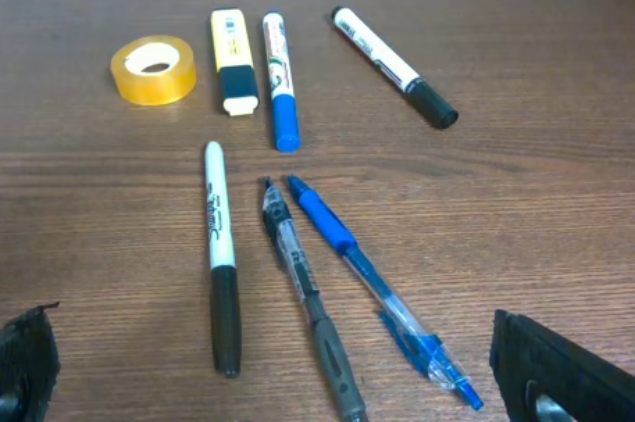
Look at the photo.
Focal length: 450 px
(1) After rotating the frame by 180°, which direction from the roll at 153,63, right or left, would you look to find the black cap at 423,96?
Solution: Left
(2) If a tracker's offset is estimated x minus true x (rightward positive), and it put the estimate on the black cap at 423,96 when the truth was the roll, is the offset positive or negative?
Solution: Positive
